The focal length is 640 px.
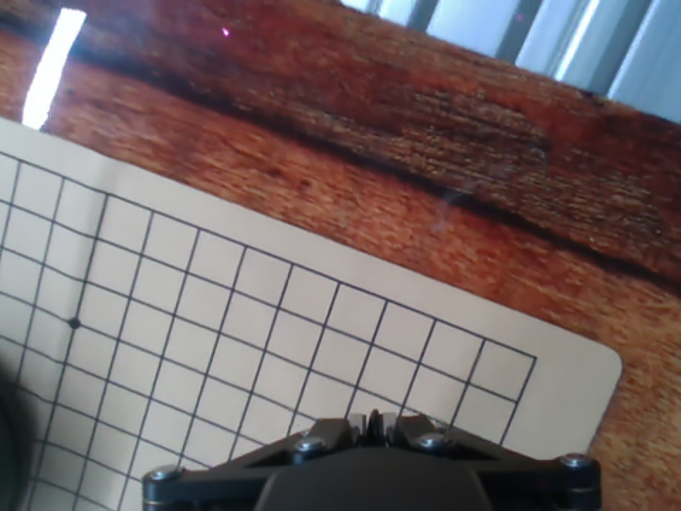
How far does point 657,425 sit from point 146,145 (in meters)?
0.263

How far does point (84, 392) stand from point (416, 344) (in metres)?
0.171

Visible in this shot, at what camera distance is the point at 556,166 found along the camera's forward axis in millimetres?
266

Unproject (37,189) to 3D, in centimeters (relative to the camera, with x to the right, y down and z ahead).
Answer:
(-14.5, -3.2, 32.0)

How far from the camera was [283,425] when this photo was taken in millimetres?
313

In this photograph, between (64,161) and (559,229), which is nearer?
(559,229)

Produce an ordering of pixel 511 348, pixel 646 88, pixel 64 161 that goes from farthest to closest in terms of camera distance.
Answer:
1. pixel 64 161
2. pixel 511 348
3. pixel 646 88

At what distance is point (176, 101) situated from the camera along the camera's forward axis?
29.9 cm

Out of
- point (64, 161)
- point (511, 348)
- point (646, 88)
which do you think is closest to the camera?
point (646, 88)

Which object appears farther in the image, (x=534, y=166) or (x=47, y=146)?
(x=47, y=146)

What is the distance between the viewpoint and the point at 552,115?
0.263m

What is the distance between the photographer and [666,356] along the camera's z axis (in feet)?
0.884

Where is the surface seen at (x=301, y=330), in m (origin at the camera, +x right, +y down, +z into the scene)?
(-0.018, 0.035, 0.304)

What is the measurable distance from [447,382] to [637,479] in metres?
0.094

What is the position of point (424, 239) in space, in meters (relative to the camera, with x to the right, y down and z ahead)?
(0.038, -0.007, 0.284)

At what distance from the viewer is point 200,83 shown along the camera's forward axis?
0.966ft

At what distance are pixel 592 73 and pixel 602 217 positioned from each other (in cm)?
6.0

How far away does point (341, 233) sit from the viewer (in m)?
0.293

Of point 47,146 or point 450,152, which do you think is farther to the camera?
point 47,146

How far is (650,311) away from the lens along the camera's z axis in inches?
10.54

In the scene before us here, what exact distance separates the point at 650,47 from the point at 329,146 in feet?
0.457

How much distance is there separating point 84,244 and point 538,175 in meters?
0.216

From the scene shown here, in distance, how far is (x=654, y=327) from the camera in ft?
0.881
